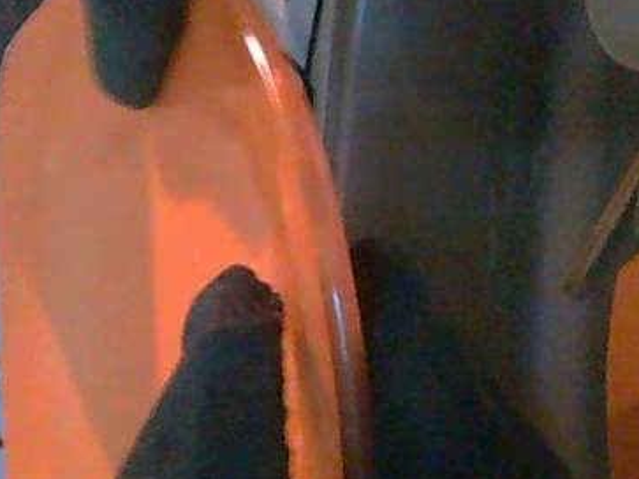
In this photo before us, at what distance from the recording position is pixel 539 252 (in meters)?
0.51

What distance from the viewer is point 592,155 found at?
507mm

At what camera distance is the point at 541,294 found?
1.666 ft

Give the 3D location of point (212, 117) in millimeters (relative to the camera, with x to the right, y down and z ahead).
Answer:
(-21, -24, 138)

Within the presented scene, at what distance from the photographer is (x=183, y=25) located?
13.5cm

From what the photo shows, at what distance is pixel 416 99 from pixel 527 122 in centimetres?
8.1

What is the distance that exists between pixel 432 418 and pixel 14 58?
0.660 feet

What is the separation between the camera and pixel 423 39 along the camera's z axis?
52.2 centimetres

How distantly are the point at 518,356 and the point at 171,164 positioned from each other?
393 mm

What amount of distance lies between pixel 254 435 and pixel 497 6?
0.50 meters

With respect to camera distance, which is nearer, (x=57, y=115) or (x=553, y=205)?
(x=57, y=115)

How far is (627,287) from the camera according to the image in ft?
1.25

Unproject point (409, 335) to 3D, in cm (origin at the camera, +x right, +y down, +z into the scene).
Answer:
(0.9, 1.0, 7.5)

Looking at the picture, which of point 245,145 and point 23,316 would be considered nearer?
point 245,145

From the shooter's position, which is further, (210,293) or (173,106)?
(173,106)

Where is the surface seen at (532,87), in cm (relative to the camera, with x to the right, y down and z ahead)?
(15.2, -10.9, 53.0)

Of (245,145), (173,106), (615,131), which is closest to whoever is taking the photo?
(245,145)

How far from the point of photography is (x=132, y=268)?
0.18m

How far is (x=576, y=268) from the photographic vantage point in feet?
1.64

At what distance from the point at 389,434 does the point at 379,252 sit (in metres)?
0.03

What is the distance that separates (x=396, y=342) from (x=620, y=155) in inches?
18.16

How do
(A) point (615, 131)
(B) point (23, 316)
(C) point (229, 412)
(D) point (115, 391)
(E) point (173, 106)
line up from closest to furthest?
(C) point (229, 412)
(E) point (173, 106)
(D) point (115, 391)
(B) point (23, 316)
(A) point (615, 131)

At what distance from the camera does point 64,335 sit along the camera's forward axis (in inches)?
8.61
